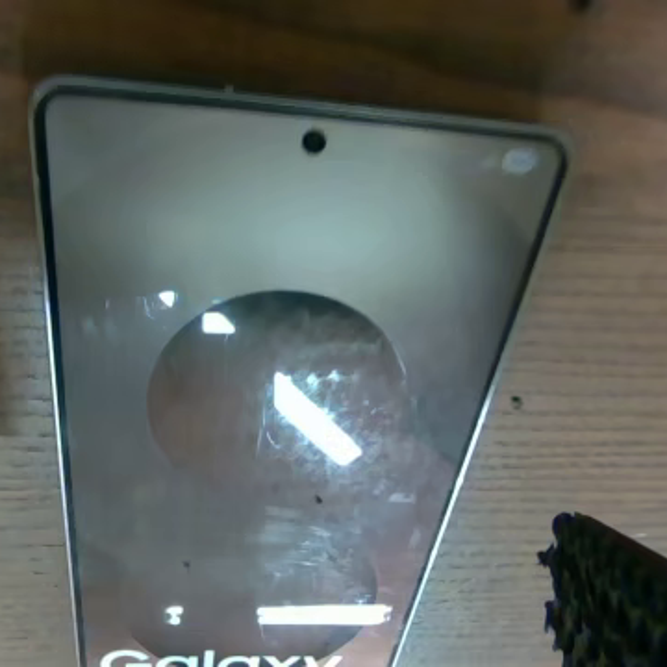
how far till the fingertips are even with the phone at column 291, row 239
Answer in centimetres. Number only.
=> 2.2
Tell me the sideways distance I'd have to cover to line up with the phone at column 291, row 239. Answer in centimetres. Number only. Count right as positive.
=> 0.5
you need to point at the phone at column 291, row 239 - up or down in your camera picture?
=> up
